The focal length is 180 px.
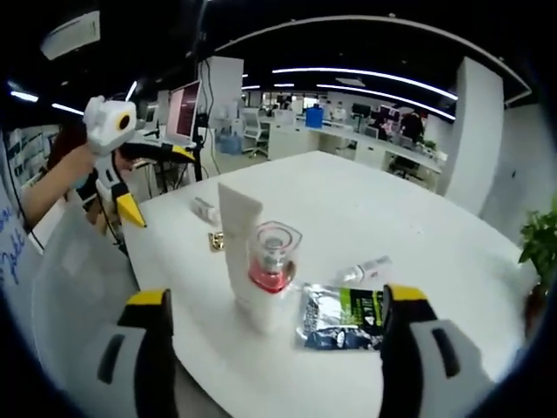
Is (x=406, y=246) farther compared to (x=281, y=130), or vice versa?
(x=281, y=130)

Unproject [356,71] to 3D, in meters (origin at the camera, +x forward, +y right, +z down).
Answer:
(3.333, 2.003, -3.431)

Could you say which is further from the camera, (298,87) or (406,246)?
(298,87)

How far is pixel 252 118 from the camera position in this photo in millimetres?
3213

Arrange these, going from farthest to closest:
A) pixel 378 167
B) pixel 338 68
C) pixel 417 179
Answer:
pixel 338 68, pixel 417 179, pixel 378 167

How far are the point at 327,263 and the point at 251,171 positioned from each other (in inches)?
20.30

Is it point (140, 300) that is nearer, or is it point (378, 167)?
point (140, 300)

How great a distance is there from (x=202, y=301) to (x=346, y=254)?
0.29m

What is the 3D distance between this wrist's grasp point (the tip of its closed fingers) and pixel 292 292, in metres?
0.17

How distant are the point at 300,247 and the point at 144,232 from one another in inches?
14.62

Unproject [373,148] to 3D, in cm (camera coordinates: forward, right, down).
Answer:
(196.9, 120.9, -74.3)

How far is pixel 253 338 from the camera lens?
200mm

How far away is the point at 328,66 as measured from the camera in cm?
358.1

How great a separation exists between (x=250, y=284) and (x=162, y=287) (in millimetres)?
198

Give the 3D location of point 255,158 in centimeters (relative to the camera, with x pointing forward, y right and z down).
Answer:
(325.4, -39.1, -89.9)

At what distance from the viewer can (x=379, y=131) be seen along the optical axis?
2892mm

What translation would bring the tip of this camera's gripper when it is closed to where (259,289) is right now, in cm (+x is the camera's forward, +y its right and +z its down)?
(2.9, -2.7, 2.0)

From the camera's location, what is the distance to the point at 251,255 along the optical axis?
158 millimetres

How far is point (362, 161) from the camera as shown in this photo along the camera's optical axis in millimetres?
2118

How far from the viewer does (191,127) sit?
1.791ft

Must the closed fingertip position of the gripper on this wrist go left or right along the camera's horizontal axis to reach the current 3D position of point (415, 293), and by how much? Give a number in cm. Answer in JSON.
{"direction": "right", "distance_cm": 6.6}

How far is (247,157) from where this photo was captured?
3.35 metres

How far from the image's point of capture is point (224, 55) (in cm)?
331.5

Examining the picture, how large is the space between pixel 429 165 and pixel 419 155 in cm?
69.5

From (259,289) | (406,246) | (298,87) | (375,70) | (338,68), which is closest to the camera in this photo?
(259,289)

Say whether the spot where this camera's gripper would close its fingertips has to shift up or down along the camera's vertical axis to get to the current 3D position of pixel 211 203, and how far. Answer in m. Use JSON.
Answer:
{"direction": "up", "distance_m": 0.069}

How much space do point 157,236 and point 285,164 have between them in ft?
2.12
